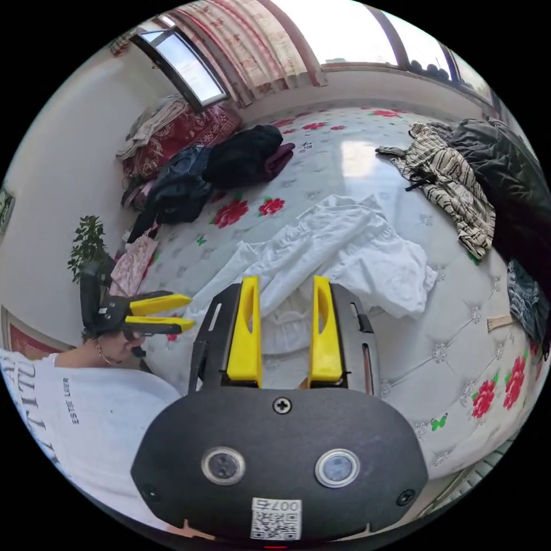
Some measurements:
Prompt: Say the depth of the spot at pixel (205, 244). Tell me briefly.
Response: 60.1 centimeters from the camera.

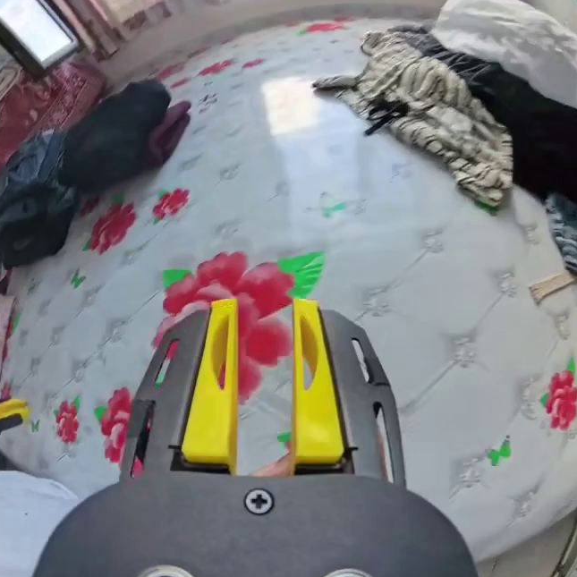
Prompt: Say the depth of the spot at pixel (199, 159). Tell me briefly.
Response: 57.2 centimeters from the camera.

